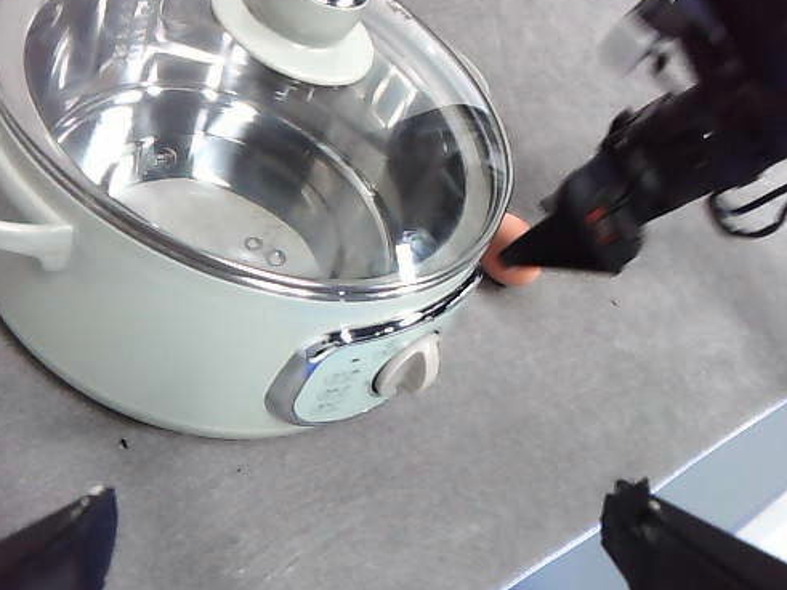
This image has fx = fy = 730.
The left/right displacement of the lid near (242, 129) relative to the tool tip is 2.8 in left.
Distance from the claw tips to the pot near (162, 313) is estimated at 6.6 in.
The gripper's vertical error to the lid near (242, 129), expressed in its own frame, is 2.0 in up.
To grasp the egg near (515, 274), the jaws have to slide right.
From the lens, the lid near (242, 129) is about 16.9 in away.
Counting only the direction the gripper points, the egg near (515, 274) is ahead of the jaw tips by 15.3 in.
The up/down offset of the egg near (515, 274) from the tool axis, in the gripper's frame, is 2.0 in down.
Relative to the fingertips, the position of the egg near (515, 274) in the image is higher.
